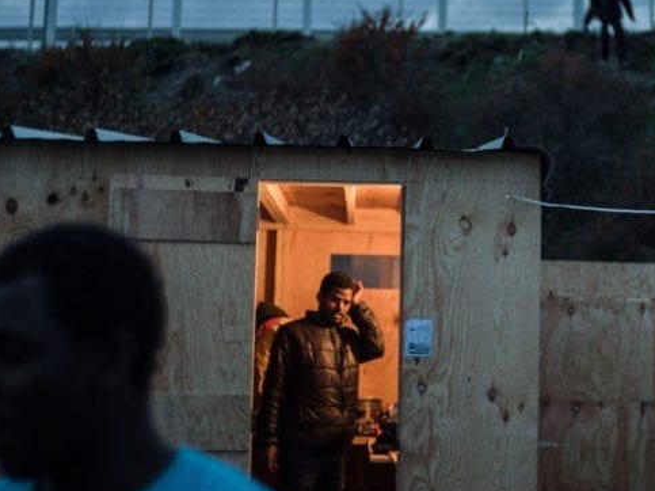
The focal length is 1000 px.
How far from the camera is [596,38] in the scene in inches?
678

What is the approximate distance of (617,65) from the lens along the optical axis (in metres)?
16.3

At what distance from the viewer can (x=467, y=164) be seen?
18.9ft

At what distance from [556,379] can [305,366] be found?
174cm

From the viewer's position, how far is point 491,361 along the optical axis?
227 inches

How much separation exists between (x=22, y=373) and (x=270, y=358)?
5670 millimetres

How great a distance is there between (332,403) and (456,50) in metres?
11.5

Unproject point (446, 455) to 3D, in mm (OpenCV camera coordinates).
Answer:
(685, 1194, 5778)

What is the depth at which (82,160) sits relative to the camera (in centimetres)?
601

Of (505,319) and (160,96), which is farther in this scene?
(160,96)

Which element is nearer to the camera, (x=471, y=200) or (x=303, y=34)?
(x=471, y=200)

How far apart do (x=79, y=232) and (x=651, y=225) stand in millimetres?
11878

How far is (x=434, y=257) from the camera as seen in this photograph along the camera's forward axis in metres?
5.79

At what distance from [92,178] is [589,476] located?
3684 millimetres

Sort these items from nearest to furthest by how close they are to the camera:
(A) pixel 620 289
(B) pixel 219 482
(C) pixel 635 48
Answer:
(B) pixel 219 482
(A) pixel 620 289
(C) pixel 635 48

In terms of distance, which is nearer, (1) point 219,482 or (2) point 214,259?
(1) point 219,482

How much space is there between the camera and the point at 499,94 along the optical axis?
623 inches

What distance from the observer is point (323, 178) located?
579 centimetres

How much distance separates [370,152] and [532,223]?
1018 mm

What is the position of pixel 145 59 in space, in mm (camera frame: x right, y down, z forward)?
(-3146, -3279, 18060)

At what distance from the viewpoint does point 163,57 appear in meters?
18.2

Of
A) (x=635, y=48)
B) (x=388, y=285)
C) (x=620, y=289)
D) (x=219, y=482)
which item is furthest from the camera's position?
(x=635, y=48)

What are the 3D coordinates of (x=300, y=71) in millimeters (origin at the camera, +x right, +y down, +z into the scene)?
(-439, -2875, 16650)
